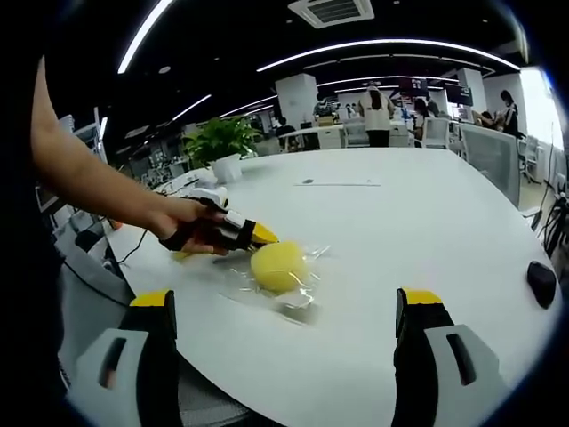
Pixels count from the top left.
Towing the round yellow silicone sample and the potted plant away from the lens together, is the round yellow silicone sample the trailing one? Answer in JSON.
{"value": "yes"}
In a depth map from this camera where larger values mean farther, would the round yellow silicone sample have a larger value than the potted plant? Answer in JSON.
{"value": "no"}
